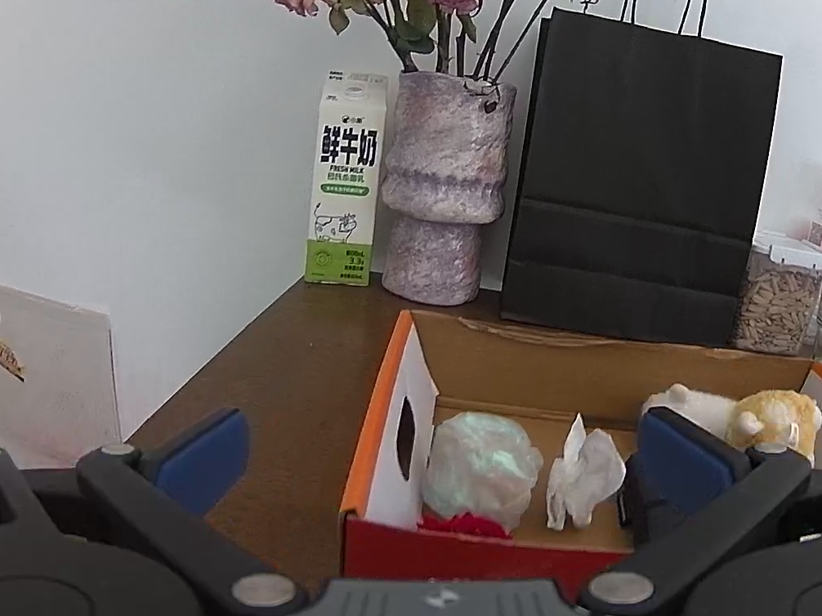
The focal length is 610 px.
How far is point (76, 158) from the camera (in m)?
0.786
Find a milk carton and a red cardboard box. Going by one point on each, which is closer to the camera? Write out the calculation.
Milk carton: pixel (351, 114), depth ≈ 63.0 cm
Red cardboard box: pixel (442, 365), depth ≈ 43.5 cm
Compare the depths: 43.5 < 63.0
Closer: red cardboard box
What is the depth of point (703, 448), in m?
0.106
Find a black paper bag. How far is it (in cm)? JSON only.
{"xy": [646, 144], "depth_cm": 59.1}
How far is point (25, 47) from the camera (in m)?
0.751
